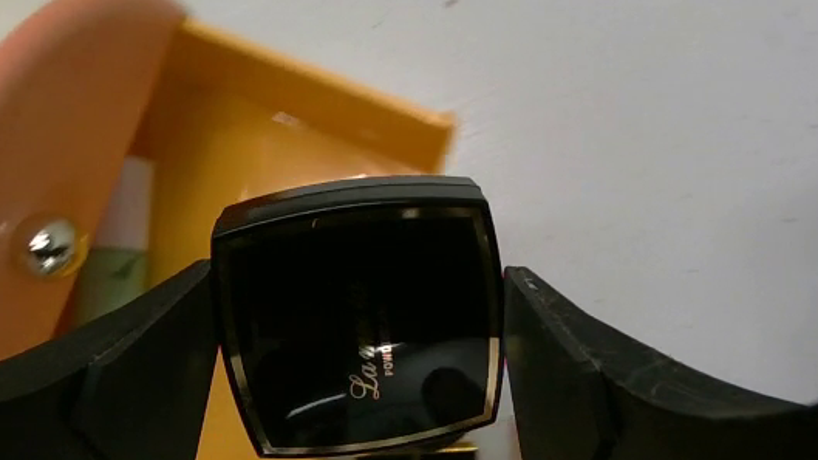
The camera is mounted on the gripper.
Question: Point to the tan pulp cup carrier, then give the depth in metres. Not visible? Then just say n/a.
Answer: n/a

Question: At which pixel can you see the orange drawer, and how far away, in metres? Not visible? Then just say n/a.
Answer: x=265, y=151, 0.315 m

